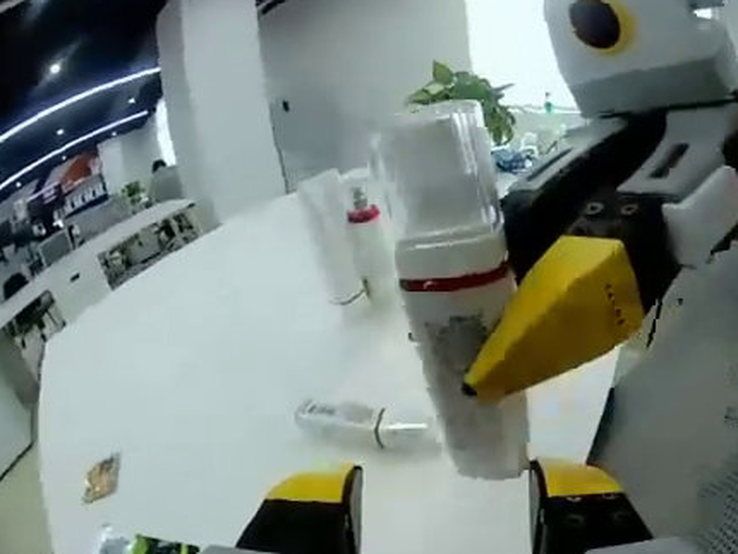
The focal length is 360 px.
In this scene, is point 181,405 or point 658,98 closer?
point 658,98

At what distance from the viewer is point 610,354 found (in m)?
0.30

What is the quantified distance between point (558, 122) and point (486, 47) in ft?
4.48

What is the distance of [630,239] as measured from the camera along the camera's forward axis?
2.69 inches

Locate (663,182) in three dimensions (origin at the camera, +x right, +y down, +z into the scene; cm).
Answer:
(7.7, -2.8, 7.2)

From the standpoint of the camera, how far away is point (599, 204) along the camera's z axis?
0.08 metres

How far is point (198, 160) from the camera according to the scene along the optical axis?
2528mm

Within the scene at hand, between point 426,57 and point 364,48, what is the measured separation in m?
0.59

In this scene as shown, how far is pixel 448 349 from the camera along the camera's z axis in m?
0.09

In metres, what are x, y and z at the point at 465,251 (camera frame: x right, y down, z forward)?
(0.022, -0.006, 0.081)

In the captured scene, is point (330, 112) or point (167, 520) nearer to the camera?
point (167, 520)

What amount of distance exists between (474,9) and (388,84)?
93.7cm

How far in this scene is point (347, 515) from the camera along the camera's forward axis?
76 millimetres

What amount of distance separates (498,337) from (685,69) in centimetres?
11.3

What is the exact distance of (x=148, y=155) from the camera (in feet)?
15.61

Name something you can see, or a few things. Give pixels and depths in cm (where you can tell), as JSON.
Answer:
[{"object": "tall white tube", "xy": [332, 237], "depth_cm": 40.5}, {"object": "small clear bottle", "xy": [362, 421]}, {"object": "small brown packet", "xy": [100, 474]}, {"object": "white table", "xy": [217, 362], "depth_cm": 44.6}]

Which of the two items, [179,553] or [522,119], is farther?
[522,119]

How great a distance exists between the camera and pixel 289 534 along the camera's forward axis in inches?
2.67
